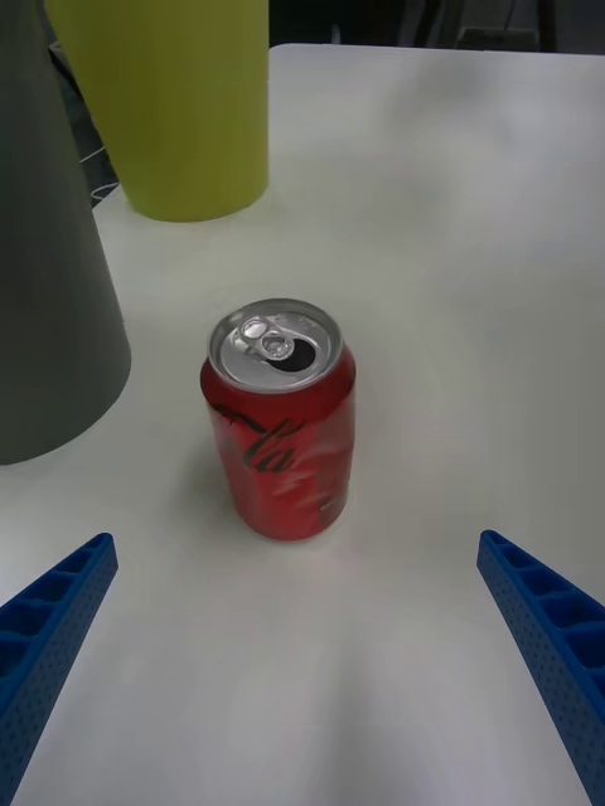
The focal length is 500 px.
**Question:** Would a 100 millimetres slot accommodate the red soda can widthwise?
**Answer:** yes

